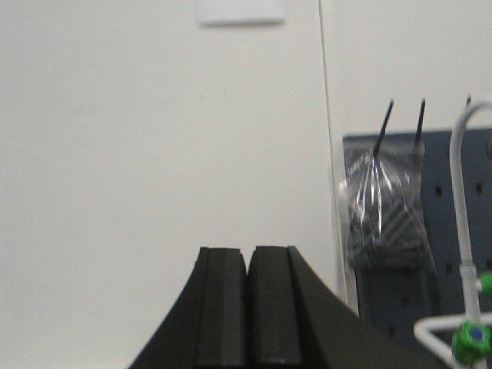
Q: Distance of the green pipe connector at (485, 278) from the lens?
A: 68 cm
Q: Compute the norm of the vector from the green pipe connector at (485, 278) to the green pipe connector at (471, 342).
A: 24 cm
